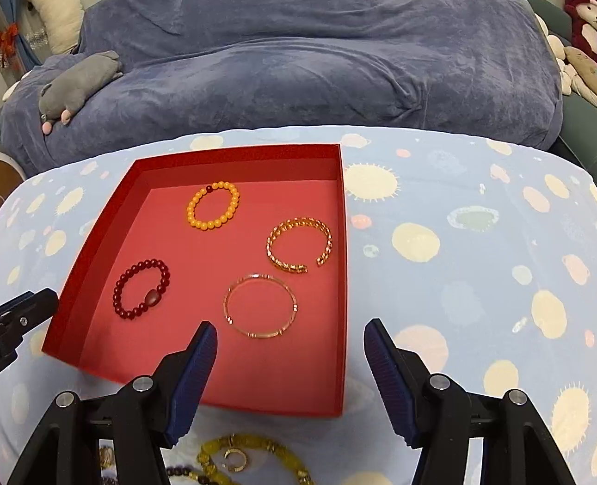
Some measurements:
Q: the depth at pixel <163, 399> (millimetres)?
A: 67 mm.
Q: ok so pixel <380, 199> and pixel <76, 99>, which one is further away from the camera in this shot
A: Pixel <76, 99>.
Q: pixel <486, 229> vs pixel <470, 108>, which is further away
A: Pixel <470, 108>.
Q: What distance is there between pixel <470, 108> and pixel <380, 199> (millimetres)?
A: 690 mm.
